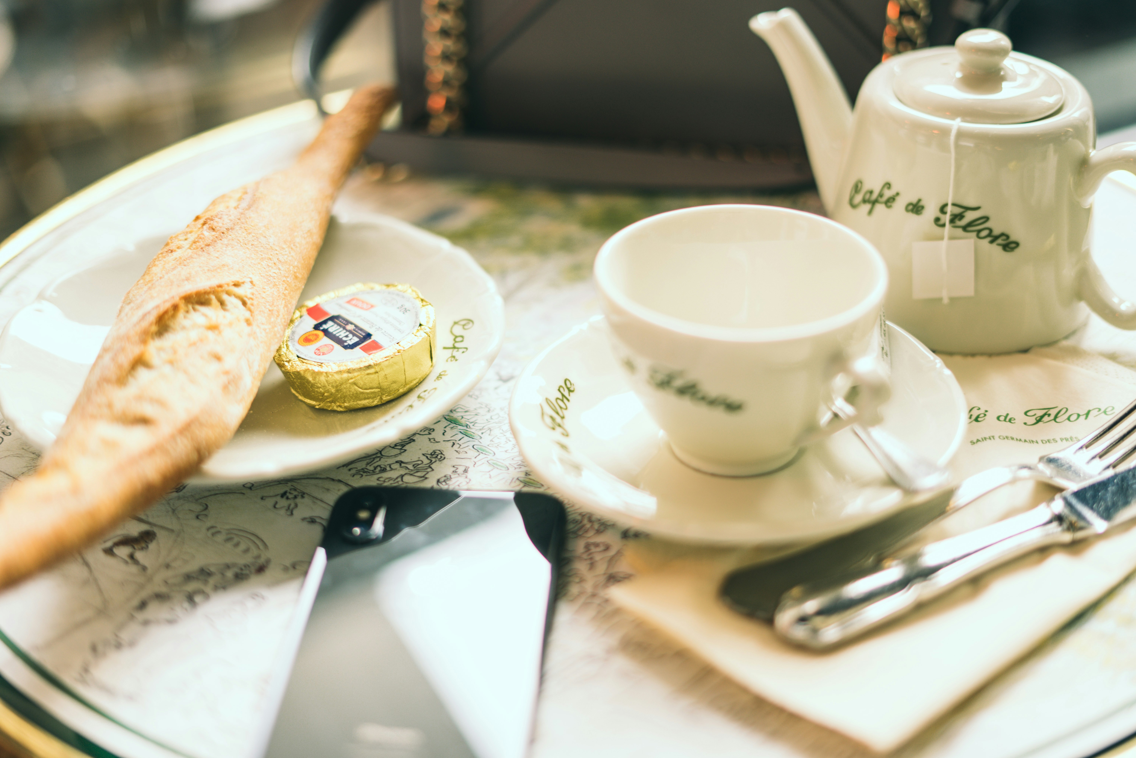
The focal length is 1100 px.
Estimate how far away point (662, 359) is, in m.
0.347
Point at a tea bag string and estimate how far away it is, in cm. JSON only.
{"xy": [949, 201], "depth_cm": 42.6}
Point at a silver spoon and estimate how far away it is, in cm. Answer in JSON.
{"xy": [895, 455], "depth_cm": 35.0}
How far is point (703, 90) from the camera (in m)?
0.590
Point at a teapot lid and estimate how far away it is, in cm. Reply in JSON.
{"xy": [977, 83], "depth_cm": 42.1}
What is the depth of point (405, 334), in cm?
43.4
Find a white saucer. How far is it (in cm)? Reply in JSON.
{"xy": [700, 501], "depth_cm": 36.4}
